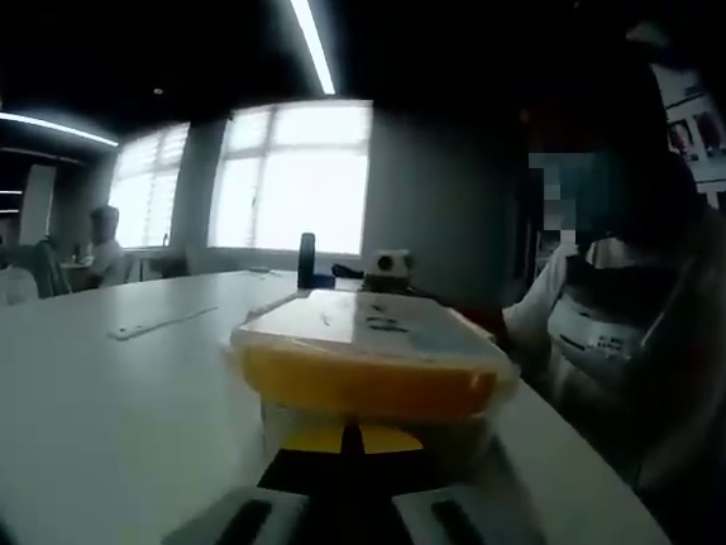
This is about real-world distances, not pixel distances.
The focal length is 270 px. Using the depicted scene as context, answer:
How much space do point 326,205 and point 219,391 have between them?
2588 mm

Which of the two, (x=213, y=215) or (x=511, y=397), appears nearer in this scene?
(x=511, y=397)

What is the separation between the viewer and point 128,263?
1423 millimetres

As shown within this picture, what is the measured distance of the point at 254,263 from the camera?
2.716m

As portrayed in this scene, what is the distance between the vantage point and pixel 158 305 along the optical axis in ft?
1.683

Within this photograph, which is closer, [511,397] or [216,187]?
[511,397]

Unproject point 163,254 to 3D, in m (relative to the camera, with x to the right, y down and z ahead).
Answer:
(-2.526, -0.296, 2.742)

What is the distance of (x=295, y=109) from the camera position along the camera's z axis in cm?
263.1

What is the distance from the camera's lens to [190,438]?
13.7 centimetres

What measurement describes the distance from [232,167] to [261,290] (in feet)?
8.206

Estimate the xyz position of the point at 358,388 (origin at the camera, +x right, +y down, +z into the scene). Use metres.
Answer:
(-0.002, 0.046, 0.100)

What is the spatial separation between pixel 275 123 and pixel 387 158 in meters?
1.381

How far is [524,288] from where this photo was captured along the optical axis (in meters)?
2.228

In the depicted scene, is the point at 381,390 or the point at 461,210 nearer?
the point at 381,390

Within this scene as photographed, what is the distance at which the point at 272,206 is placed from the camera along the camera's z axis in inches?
106.41

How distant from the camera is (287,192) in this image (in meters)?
2.686

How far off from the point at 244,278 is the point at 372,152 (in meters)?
1.960

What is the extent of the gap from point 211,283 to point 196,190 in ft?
8.102

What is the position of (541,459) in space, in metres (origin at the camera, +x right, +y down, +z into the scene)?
(0.140, 0.138, 0.134)

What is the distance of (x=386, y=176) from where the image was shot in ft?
8.393

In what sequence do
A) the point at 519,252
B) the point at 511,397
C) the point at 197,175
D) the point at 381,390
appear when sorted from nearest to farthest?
the point at 381,390 → the point at 511,397 → the point at 519,252 → the point at 197,175

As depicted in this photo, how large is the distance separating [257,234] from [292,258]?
0.502 metres

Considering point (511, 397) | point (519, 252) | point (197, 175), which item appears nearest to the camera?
point (511, 397)
